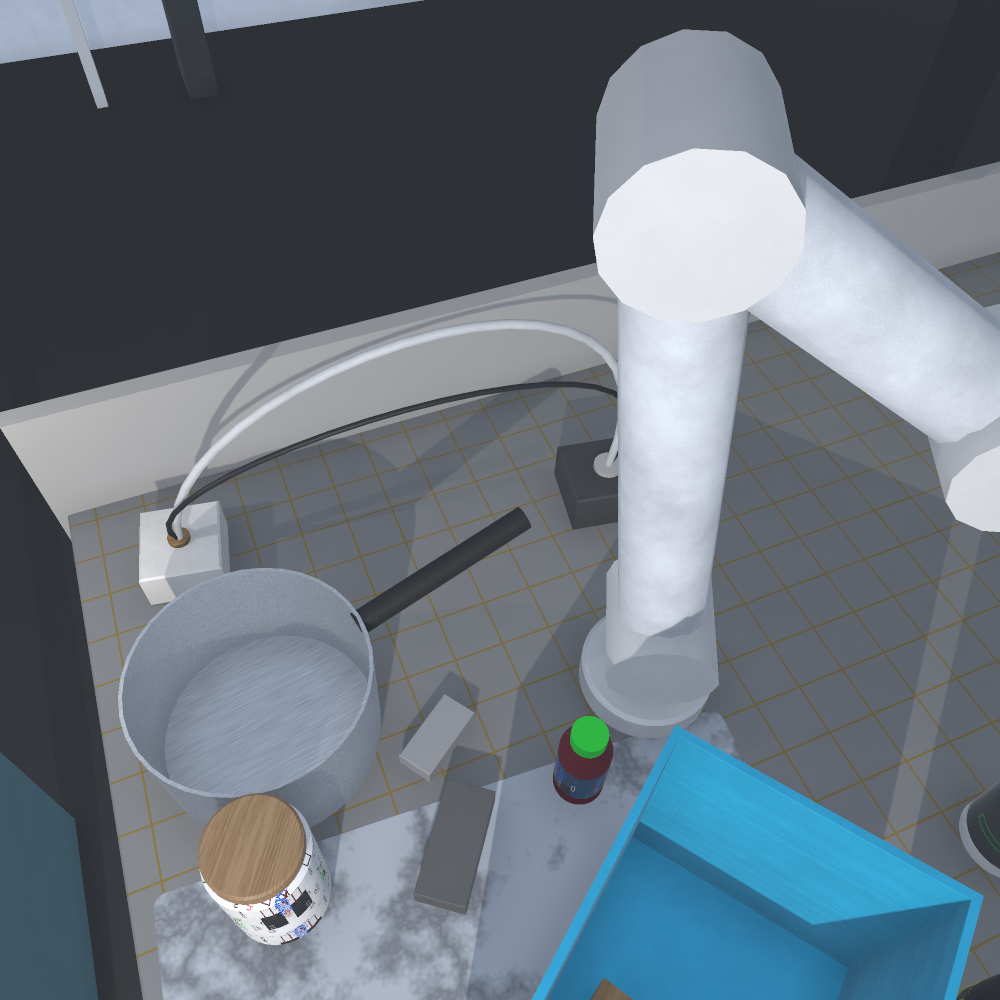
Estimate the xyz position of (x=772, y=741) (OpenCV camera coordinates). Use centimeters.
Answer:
(24.8, 21.9, 81.6)

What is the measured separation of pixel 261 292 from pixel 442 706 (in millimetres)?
1768

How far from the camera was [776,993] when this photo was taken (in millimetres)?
690

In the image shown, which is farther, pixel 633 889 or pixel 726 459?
pixel 633 889

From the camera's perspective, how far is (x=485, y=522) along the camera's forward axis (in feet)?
3.132

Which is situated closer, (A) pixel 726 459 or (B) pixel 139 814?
(A) pixel 726 459

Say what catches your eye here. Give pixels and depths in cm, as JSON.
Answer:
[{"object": "block", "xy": [437, 737], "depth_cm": 79.0}, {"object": "jar", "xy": [265, 868], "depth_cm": 61.1}]

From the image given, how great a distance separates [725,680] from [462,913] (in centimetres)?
32.0

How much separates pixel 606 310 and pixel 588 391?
0.099 meters

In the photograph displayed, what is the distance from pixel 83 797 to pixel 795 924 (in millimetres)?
1268

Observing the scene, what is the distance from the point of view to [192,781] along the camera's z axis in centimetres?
77.6

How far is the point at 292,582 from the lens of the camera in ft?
2.581

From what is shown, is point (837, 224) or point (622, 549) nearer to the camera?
point (837, 224)

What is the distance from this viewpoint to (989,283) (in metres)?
1.215

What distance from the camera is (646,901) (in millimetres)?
728

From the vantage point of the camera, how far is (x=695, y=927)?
717 millimetres

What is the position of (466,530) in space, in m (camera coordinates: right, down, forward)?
(-0.035, 0.032, 0.948)

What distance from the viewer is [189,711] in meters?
0.815
